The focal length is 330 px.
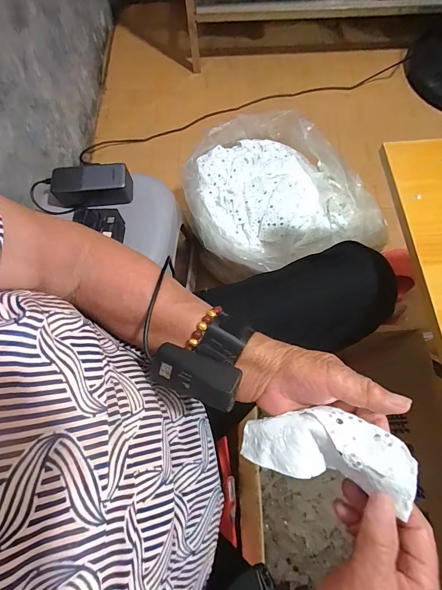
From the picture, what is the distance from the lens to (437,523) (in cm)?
52.5

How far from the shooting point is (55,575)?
16.6 cm

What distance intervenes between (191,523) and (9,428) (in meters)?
0.188

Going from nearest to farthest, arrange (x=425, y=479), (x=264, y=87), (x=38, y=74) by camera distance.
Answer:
(x=425, y=479), (x=38, y=74), (x=264, y=87)

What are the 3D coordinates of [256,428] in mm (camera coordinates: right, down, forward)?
(31, 115, 291)

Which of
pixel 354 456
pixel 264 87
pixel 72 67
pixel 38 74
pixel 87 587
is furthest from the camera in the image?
pixel 264 87

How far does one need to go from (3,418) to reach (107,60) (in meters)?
1.243

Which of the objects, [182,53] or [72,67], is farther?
[182,53]

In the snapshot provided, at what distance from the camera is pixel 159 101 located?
1050 mm

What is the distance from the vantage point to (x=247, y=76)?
1049 millimetres

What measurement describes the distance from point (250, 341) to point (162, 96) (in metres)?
1.041

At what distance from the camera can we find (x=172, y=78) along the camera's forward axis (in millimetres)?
1065

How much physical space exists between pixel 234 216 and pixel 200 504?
18.88 inches

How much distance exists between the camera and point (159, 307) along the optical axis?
293mm

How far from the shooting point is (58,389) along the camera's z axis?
19.2 cm

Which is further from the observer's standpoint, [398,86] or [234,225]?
[398,86]

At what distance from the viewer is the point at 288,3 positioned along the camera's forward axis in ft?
3.062

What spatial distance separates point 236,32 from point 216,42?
0.071 m

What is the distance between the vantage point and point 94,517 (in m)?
0.184

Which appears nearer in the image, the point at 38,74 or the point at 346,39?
the point at 38,74

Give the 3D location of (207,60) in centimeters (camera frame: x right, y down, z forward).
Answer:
(-4.5, -77.5, 108.7)

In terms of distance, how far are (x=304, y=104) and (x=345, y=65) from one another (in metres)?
0.159

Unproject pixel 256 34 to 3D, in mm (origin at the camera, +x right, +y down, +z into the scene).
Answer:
(119, -860, 1081)
